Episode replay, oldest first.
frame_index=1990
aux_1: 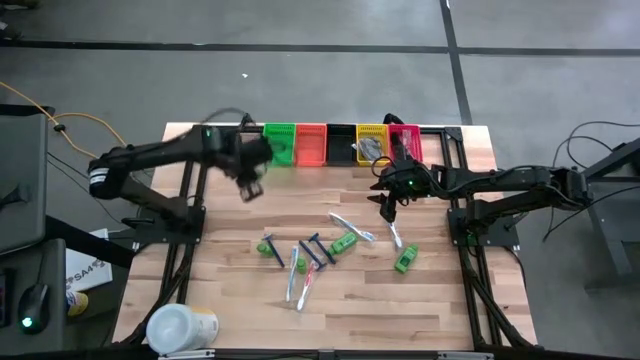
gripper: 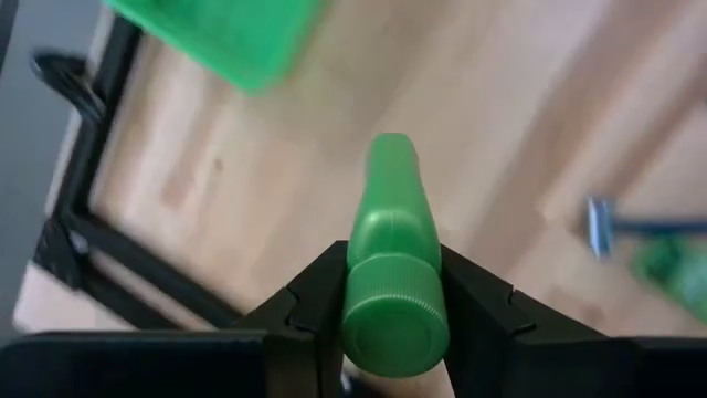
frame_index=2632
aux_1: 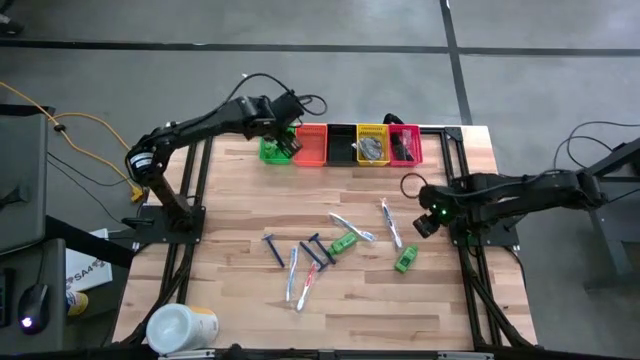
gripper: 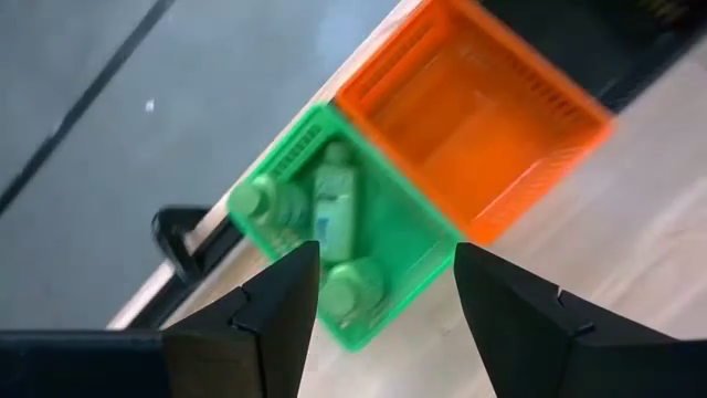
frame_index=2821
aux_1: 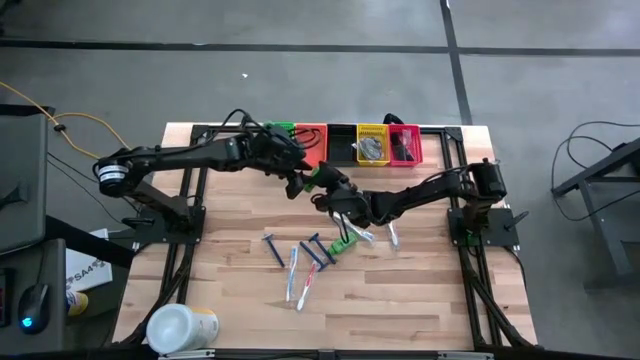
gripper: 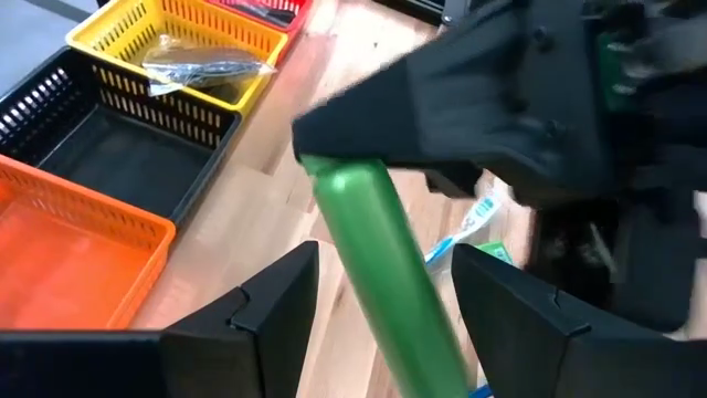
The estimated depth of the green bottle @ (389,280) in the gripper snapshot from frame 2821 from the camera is 4.0 inches.
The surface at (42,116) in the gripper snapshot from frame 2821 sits 11.2 inches from the camera.
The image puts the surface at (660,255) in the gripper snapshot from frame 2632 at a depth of 10.0 inches.
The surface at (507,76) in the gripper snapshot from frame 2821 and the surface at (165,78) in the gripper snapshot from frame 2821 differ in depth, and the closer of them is the surface at (507,76) in the gripper snapshot from frame 2821.
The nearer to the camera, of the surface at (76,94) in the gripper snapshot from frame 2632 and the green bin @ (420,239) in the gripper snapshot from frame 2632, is the green bin @ (420,239) in the gripper snapshot from frame 2632.
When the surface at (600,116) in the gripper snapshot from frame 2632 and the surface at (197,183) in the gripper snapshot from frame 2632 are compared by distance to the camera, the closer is the surface at (600,116) in the gripper snapshot from frame 2632.
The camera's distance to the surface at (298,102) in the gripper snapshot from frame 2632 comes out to 49.3 inches.
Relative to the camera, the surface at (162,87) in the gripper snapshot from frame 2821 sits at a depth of 11.3 inches.
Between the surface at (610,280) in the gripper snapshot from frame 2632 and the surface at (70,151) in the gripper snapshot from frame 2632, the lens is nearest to the surface at (610,280) in the gripper snapshot from frame 2632.
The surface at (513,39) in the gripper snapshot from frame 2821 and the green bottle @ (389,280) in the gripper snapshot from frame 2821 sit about 3.0 inches from each other.
